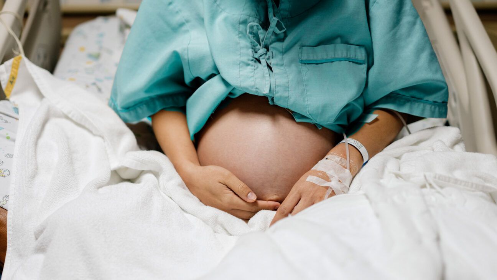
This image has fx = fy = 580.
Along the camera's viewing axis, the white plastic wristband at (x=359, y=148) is 1.003 m out.
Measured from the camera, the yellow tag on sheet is 1.094 m away.
